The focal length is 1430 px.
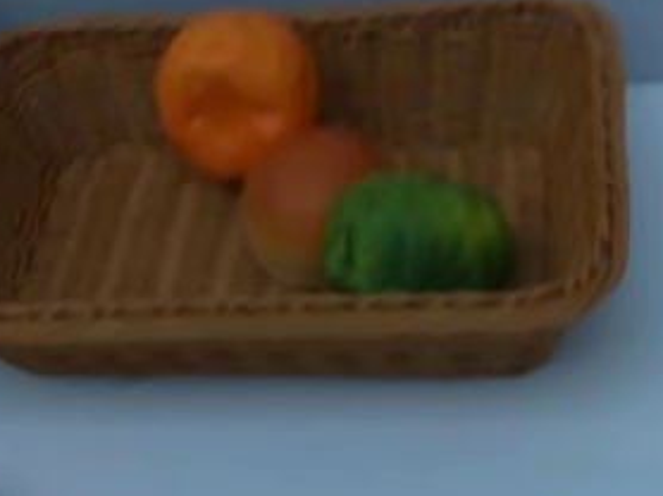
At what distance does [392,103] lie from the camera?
2.228 ft

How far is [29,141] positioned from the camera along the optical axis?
27.04 inches

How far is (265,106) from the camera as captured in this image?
2.060 feet

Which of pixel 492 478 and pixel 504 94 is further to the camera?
pixel 504 94

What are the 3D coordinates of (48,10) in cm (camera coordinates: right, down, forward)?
(-13.8, -11.6, 71.5)

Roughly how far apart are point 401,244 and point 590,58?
140 millimetres

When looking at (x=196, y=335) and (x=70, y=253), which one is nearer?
(x=196, y=335)

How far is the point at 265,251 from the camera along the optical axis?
60.8 centimetres

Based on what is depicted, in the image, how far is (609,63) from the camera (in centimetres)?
61.5

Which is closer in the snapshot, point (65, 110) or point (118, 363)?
point (118, 363)

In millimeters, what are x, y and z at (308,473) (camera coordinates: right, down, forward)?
(-9, 90, 568)

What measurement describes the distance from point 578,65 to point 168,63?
0.180 m

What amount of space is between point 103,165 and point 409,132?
0.148 meters

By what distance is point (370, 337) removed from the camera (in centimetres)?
53.0

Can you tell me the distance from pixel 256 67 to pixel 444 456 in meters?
0.187

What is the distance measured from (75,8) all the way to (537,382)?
29.9 centimetres

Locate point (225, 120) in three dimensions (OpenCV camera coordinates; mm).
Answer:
(-46, -56, 634)

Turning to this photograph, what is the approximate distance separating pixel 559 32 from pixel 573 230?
0.347ft

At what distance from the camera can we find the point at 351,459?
571 millimetres

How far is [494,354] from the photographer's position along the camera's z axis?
56.6 cm

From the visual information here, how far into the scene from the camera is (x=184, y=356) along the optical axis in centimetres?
58.6
